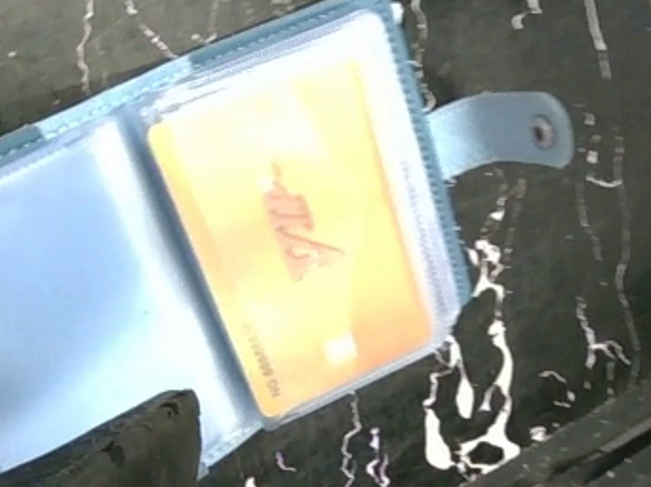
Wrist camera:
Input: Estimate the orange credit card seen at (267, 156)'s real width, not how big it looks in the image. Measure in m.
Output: 0.054 metres
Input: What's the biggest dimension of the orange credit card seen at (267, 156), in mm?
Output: 86 millimetres
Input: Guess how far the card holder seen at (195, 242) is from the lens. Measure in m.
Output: 0.202 metres
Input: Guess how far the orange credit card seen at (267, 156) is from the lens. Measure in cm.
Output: 20.3 centimetres
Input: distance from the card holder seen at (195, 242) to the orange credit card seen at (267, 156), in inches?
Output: 1.1 inches
